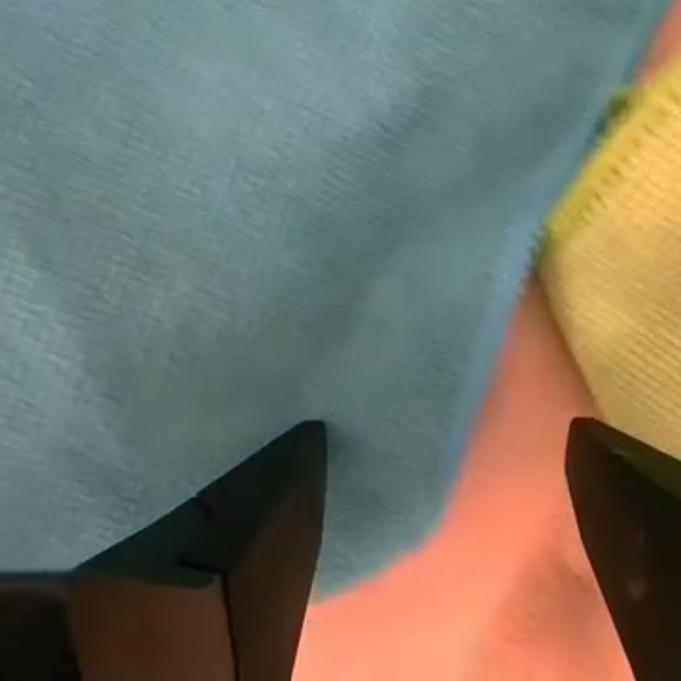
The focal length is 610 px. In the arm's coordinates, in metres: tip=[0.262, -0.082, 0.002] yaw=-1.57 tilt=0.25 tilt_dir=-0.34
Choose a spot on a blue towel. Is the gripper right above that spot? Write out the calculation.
Blue towel: pixel (161, 214)
Spot straight below the gripper: (441, 450)
Offset right in the image ≈ -0.048 m
Offset up in the image ≈ 0.043 m
Image right, in the arm's axes = (cos(yaw), sin(yaw)) = (cos(-1.57), sin(-1.57)) = (0.001, -1.000)
Image up, in the arm's axes = (-sin(yaw), cos(yaw)) = (1.000, 0.001)
Move = offset right * image right + offset up * image up = -0.048 * (0.001, -1.000) + 0.043 * (1.000, 0.001) = (0.043, 0.048) m
New position = tip + move = (0.262, -0.082) + (0.043, 0.048) = (0.305, -0.034) m
Distance to move = sqrt(0.043^2 + 0.048^2) = 0.064 m
Lined up (within 0.02 m)? 0.064 >= 0.02, so no
